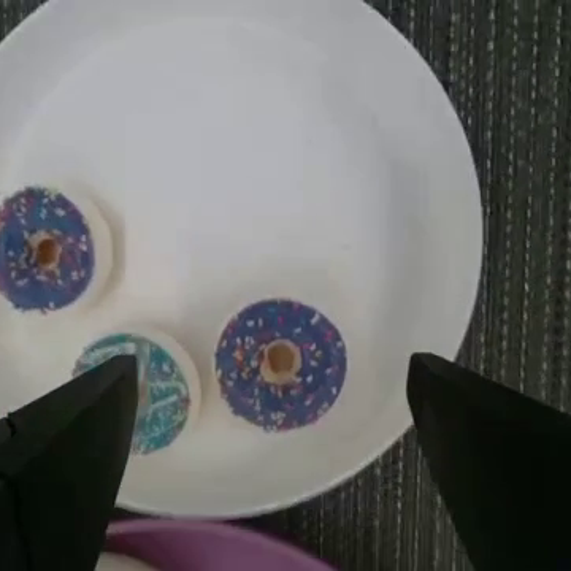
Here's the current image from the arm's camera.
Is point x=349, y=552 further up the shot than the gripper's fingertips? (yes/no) No.
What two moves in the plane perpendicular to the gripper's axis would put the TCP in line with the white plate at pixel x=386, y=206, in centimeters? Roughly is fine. 5 right and 2 up
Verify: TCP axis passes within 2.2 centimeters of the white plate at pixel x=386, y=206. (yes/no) No.
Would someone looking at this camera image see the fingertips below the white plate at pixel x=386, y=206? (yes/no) Yes.
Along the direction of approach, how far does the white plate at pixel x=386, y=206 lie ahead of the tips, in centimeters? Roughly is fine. 9
